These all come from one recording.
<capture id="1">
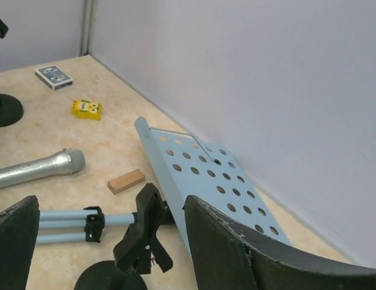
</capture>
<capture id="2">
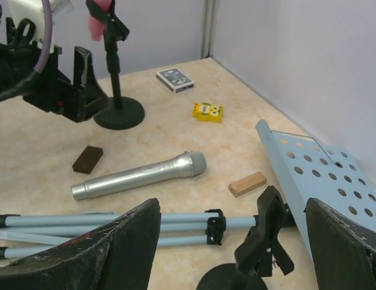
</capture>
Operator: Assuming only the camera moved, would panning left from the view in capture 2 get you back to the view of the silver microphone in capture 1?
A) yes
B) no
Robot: B) no
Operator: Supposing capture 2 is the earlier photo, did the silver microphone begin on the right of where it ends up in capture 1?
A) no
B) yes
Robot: B) yes
